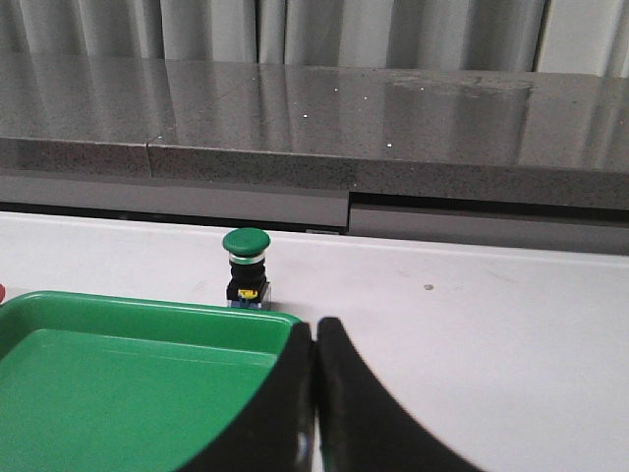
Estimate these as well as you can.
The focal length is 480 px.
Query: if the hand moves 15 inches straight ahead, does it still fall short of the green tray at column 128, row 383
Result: No.
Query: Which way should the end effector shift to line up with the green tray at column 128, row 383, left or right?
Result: left
